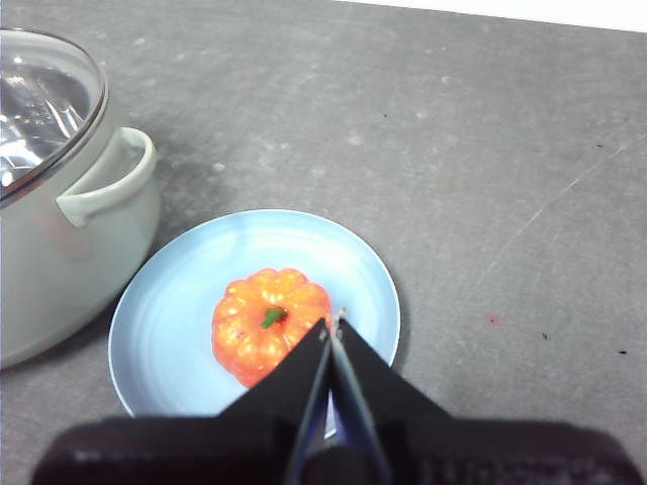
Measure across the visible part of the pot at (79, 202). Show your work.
Real size ≈ 20.4 cm
Edges: (80, 47), (80, 326)
Size in the image = 326 - 47 = 279 px
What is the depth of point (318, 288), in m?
0.298
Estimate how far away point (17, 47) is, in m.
0.359
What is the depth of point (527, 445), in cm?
5.4
